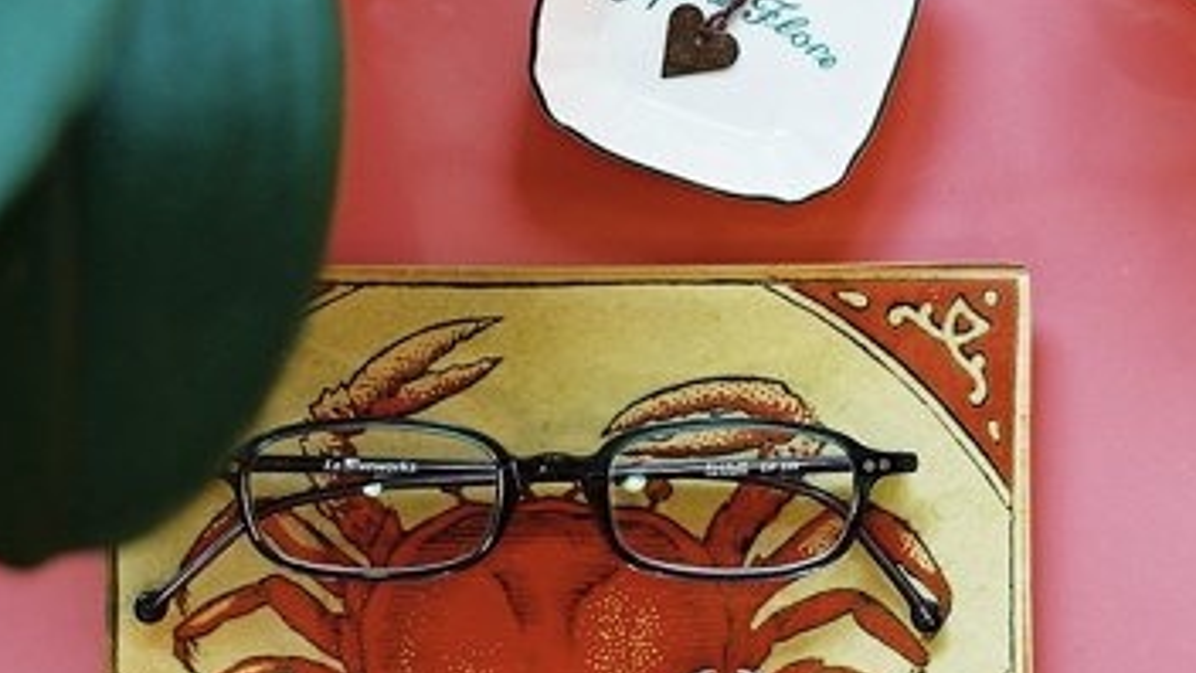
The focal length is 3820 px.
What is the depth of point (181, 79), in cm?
54.8
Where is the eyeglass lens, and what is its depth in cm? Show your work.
Pixel: (372, 497)
Endpoints: (242, 497), (504, 497)
Apparent size = 504 - 242 = 262 px
True size: about 5.2 cm
Distance from the camera = focal length * true size / apparent size = 3820 * 5.2 / 262 = 75.8 cm
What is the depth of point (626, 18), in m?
0.77
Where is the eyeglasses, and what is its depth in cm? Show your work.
Pixel: (626, 491)
Endpoints: (130, 606), (919, 463)
Apparent size = sqrt((919 - 130)^2 + (606 - 463)^2) = 802 px
True size: about 15.9 cm
Distance from the camera = focal length * true size / apparent size = 3820 * 15.9 / 802 = 75.7 cm
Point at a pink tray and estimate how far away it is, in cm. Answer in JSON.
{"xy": [1061, 117], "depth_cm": 77.5}
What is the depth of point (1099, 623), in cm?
77.3
